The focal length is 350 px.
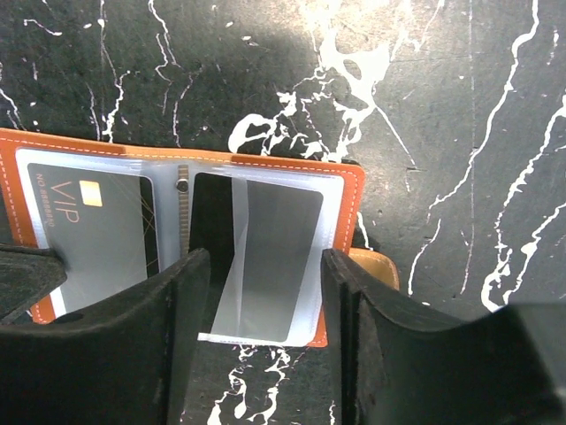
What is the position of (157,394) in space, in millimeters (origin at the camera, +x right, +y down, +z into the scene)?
(-32, 45, 88)

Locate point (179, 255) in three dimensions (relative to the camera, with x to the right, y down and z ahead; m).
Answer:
(-0.048, 0.018, 0.160)

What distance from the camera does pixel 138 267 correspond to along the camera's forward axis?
16.1cm

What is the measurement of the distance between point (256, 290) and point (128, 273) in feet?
0.198

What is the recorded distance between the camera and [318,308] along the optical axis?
17.5 centimetres

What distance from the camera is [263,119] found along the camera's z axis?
0.144 metres

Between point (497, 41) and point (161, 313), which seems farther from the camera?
point (497, 41)

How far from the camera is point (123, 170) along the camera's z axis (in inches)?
5.72

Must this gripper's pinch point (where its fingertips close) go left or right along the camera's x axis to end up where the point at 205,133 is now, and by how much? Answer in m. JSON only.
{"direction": "left", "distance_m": 0.025}

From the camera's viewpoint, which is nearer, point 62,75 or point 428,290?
point 62,75

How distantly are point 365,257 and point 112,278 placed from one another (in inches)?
4.78

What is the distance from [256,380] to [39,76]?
18.6 cm

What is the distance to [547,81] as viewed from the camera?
14.0cm

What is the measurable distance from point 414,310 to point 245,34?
11.3cm

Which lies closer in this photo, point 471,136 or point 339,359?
point 339,359

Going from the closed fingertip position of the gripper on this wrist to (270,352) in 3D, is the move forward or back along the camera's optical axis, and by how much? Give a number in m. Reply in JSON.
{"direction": "forward", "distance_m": 0.048}

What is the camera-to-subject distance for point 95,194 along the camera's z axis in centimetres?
14.8

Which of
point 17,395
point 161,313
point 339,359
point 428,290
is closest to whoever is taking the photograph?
point 17,395

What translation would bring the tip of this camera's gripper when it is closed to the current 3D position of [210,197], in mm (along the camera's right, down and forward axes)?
(-24, -25, 3)

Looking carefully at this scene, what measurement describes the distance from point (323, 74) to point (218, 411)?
0.669 ft

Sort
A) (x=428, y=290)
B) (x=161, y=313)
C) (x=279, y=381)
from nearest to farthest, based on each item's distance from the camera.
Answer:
1. (x=161, y=313)
2. (x=428, y=290)
3. (x=279, y=381)

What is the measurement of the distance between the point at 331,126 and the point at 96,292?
0.134 meters

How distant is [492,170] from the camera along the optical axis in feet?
0.509

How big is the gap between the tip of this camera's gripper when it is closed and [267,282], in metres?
0.025

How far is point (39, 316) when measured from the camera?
0.582 ft

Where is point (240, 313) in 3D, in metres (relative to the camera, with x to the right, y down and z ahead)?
(-0.022, 0.049, 0.176)

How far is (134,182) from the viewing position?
0.147 m
